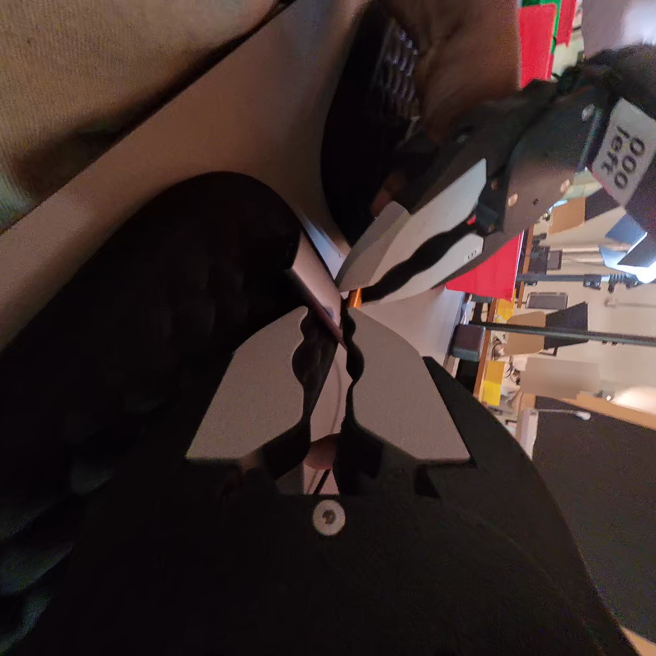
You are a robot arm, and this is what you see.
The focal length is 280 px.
The surface at x=106, y=279 or the surface at x=300, y=309: which one is farther away from the camera?
The surface at x=300, y=309
The surface at x=604, y=203 or the surface at x=392, y=167: which one is farther away from the camera?
The surface at x=604, y=203
The surface at x=305, y=643 or the surface at x=288, y=288: which one is farther away from the camera?
The surface at x=288, y=288
The surface at x=308, y=267 is how far from the camera (m)?
0.122 meters
Quick check: how far is the surface at x=300, y=309 from the surface at x=308, y=267 (m)?
0.019 meters
